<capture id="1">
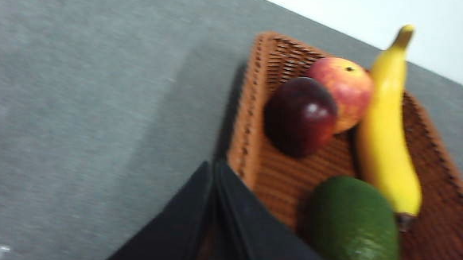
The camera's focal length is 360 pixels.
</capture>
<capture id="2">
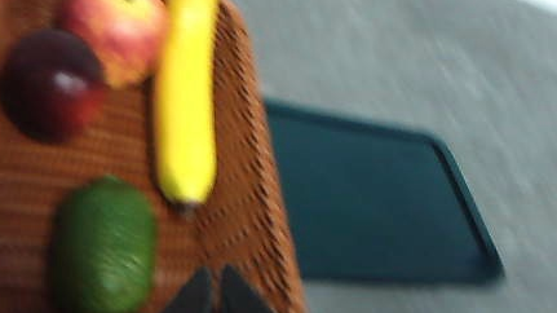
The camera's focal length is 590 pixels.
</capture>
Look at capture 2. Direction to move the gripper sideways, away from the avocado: right.
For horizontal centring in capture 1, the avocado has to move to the left.
